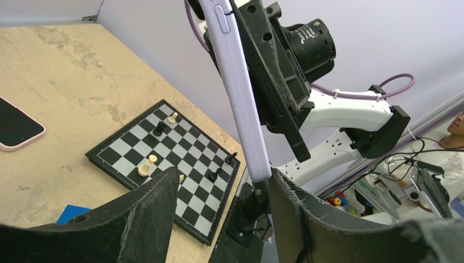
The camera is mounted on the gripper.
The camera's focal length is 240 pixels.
Q1. How far sideways must you move the gripper to be aligned with the pink case at (5, 148), in cm?
A1. 37.6 to the left

Q2. How far does the TCP still need to travel forward to reach the level of the pink case at (5, 148), in cm? Leave out the unit.
A2. 16.2

